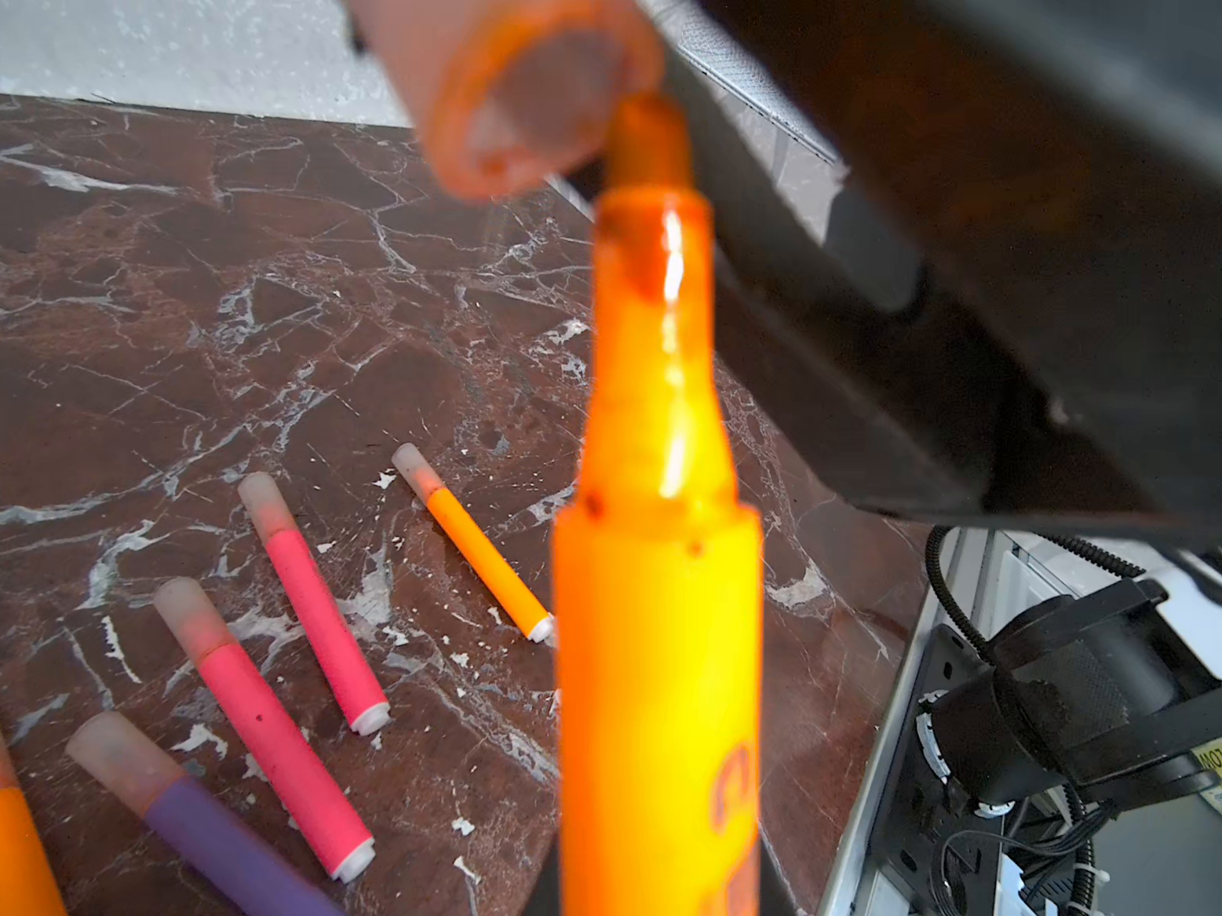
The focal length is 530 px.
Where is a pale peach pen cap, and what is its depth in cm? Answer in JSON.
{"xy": [195, 622], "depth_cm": 21.3}
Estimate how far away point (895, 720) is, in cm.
35.2
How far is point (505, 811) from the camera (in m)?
0.228
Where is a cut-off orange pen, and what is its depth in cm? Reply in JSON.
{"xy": [530, 616], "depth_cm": 27.8}
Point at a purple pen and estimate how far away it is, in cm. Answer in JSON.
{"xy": [111, 747], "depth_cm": 18.1}
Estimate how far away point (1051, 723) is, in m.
0.260
